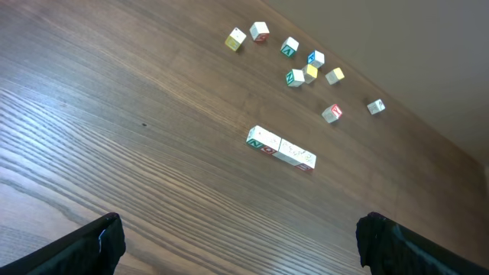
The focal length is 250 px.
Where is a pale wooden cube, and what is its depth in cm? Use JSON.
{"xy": [260, 33], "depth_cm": 56.6}
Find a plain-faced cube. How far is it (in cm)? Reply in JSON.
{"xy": [335, 76], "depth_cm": 64.3}
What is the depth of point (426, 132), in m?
0.811
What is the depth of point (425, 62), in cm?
65.1
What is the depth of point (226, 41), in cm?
53.8
